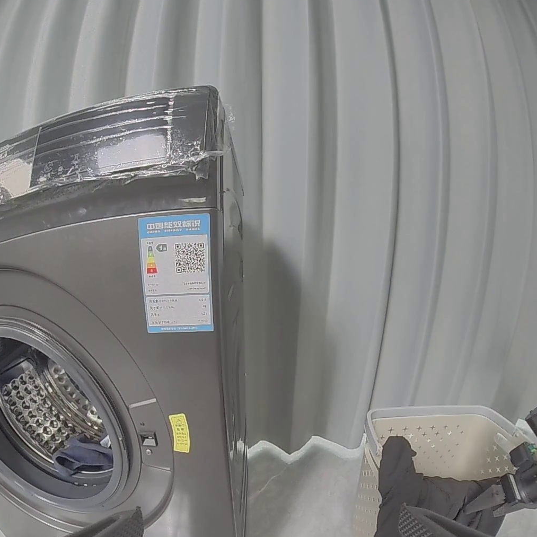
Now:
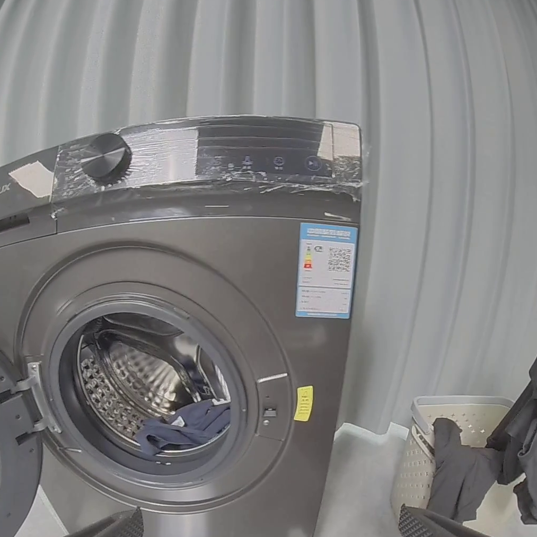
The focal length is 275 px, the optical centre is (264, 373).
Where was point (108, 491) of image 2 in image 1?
[30, 510]
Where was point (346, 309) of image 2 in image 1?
[208, 320]
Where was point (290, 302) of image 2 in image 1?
[140, 317]
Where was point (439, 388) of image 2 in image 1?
[417, 397]
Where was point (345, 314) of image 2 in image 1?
[208, 326]
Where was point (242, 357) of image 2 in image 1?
[108, 380]
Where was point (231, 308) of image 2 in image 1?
[86, 327]
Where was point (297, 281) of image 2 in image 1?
[143, 290]
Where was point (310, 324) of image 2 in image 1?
[167, 341]
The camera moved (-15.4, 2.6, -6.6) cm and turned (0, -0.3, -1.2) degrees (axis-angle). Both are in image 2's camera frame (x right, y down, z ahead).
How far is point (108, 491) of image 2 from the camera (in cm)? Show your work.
Same point in image 1: (30, 510)
Lens distortion: too large to triangulate
Depth by eye ≈ 47.0 cm
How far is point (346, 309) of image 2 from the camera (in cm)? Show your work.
Same point in image 1: (208, 320)
Lens distortion: small
Corrected for the turn = (208, 320) rotated by (0, 0.3, 1.2) degrees = (211, 319)
Shift in x = 211 − 346 = -135 px
Pixels from centre = 211 − 264 = -53 px
Depth = (focal length × move right − pixels from centre × move ahead) ÷ shift = (275 × (-15.4) − (-53) × (-6.6)) ÷ (-135) = (-4235 − 349.8) ÷ (-135) = -4584.8 ÷ (-135) = 34.0 cm
